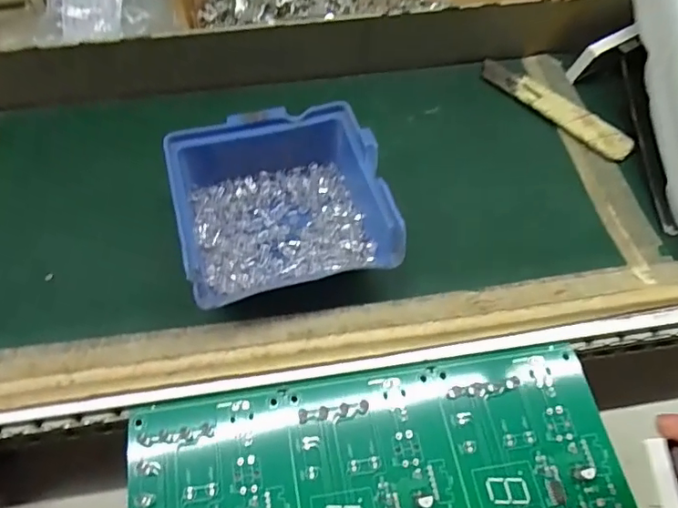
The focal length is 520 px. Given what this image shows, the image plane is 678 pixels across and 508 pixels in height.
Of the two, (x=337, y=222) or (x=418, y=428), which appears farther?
(x=337, y=222)

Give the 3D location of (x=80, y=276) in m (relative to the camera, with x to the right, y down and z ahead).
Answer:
(-0.175, 0.015, 0.339)

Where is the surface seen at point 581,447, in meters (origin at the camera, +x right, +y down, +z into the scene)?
(0.117, 0.093, 0.259)

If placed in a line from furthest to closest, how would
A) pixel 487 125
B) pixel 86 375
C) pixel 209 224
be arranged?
pixel 487 125 > pixel 209 224 > pixel 86 375

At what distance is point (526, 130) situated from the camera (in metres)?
0.345

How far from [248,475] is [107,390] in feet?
0.261

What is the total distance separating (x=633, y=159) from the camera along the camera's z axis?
1.095 feet

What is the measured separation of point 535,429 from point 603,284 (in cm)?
8.7

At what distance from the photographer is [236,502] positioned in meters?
0.234

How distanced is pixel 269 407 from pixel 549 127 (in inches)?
9.73

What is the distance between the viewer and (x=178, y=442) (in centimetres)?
24.3

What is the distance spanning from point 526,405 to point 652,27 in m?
0.237

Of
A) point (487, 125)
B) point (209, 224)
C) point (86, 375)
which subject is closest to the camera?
point (86, 375)

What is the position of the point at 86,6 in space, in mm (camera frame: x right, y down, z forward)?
(-239, -234, 474)

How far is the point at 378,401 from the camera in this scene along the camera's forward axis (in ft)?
0.859

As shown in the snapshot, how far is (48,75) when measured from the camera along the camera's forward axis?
312mm

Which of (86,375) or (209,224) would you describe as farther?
(209,224)

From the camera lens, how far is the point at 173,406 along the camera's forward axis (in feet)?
0.822

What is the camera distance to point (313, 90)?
343 millimetres

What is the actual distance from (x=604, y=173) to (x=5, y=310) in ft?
1.203

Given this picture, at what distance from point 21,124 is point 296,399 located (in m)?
0.247

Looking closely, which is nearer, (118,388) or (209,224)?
(118,388)

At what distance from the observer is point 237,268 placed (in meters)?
0.264
